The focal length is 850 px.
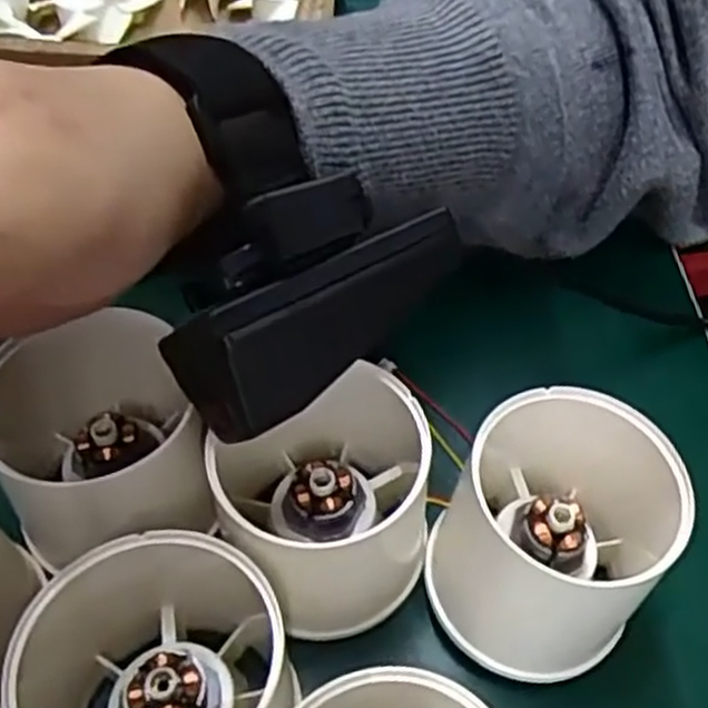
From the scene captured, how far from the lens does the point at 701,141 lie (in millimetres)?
266

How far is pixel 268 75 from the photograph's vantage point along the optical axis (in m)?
0.192

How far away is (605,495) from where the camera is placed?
0.735 ft

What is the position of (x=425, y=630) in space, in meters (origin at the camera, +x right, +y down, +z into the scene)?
(0.020, 0.073, 0.225)

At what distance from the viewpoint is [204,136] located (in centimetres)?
18.2

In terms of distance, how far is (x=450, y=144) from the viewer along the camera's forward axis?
9.18 inches

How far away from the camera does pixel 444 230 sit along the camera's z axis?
0.662ft

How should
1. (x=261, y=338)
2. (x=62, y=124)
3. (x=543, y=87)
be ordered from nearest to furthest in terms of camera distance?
1. (x=62, y=124)
2. (x=261, y=338)
3. (x=543, y=87)

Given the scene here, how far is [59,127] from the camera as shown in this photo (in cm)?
14.4

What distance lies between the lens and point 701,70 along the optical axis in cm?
25.0

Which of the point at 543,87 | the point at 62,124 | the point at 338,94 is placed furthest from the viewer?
the point at 543,87

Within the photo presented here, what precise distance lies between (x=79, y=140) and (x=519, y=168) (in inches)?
5.53

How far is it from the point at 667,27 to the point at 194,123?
0.164m

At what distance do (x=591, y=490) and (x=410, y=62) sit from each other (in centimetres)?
12.6

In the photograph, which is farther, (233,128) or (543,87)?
(543,87)

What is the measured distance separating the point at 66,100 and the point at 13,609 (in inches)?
5.08

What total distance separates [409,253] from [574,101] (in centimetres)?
9.5

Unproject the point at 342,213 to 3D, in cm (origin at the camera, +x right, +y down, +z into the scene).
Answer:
(-0.2, -3.1, 18.8)

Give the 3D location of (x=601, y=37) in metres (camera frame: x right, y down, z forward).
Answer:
(0.078, -0.100, 0.257)

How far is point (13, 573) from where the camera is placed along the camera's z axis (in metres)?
0.217

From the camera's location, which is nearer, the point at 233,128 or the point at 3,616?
the point at 233,128

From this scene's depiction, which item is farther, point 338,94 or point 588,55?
point 588,55

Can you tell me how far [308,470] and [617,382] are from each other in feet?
0.397
